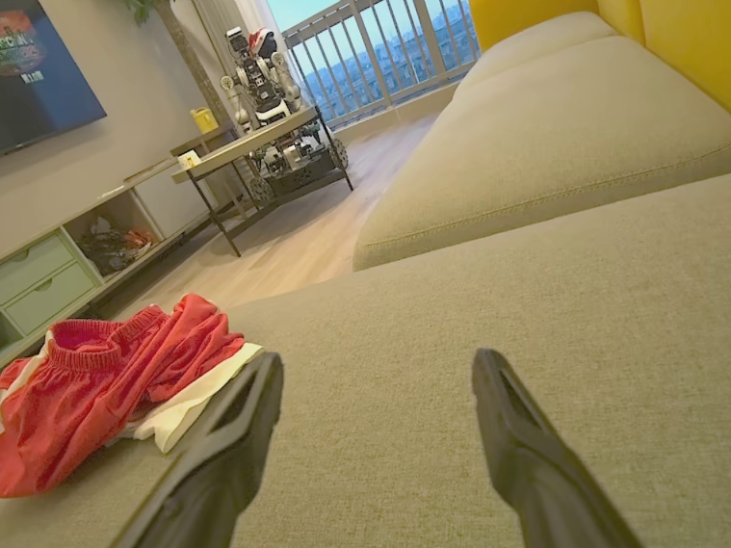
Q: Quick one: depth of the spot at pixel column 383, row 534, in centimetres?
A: Approximately 22.2 centimetres.
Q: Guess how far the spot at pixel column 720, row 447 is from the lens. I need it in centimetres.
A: 18.8 centimetres from the camera.
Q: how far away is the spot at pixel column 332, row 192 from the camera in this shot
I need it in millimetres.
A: 2803 millimetres, roughly.
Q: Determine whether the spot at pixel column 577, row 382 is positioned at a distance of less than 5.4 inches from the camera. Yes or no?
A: No.
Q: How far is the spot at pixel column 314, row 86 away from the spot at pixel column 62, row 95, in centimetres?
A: 212.6 centimetres
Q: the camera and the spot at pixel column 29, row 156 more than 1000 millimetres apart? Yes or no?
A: Yes.
